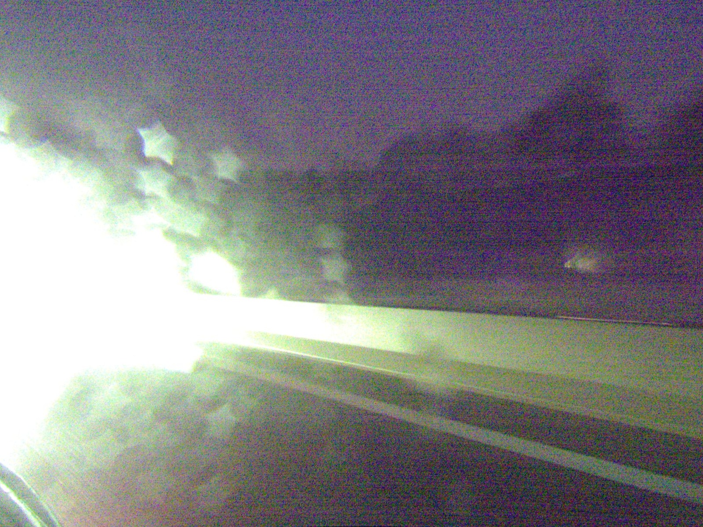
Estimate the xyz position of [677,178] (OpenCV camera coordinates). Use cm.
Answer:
(2546, -644, 3375)

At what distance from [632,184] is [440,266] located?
16053 mm

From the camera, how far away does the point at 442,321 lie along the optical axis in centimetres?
566

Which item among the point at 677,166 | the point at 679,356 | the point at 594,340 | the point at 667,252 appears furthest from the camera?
the point at 677,166

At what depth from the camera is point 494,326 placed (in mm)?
5184

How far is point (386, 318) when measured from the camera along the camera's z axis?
6.36 meters

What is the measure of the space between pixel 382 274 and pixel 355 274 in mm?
3509

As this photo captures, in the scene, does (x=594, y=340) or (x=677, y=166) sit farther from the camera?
(x=677, y=166)

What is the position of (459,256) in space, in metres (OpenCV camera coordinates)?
(8.81, -0.53, 35.52)

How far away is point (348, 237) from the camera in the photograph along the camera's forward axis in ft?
181

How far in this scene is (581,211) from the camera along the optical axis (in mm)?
35266

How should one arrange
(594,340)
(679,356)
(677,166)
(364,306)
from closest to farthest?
1. (679,356)
2. (594,340)
3. (364,306)
4. (677,166)

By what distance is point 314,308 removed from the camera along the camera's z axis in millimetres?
7405

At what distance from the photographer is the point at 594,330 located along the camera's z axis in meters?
4.44

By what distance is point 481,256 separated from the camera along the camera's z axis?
3455cm

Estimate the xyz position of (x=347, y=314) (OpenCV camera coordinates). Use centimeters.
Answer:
(-6, 77, 688)

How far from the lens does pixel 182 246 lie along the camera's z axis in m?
68.1

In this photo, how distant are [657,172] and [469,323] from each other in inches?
1496

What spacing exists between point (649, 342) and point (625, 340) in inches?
7.9

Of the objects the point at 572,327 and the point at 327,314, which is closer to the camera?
the point at 572,327

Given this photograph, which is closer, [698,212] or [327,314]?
[327,314]

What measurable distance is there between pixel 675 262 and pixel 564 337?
26474mm

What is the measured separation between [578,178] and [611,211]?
4.73 m
